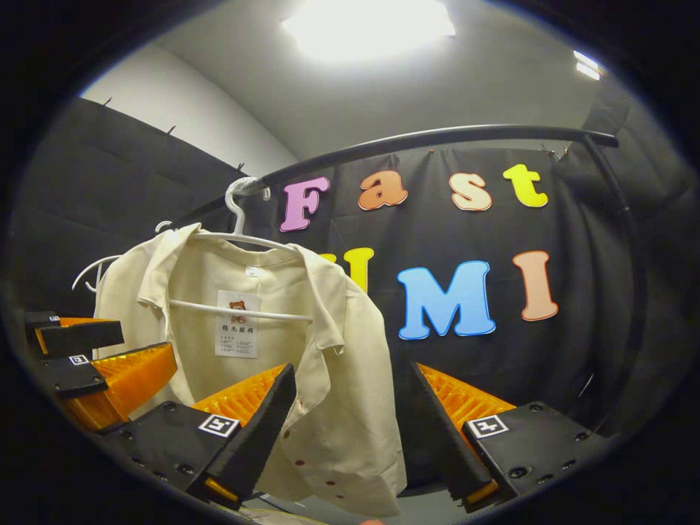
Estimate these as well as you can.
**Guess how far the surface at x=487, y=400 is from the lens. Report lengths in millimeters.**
Roughly 80mm.

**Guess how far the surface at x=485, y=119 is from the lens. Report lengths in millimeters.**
Roughly 1616mm.

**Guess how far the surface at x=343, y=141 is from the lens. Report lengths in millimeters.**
Roughly 2287mm.

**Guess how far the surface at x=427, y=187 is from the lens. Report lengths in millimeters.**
Roughly 944mm.

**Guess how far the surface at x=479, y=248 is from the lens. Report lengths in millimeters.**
Roughly 784mm.

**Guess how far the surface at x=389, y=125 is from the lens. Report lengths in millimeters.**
Roughly 1984mm.

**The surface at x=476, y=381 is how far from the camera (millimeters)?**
Approximately 631mm.

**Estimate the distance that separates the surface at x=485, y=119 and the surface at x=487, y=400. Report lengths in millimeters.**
That's roughly 2630mm.

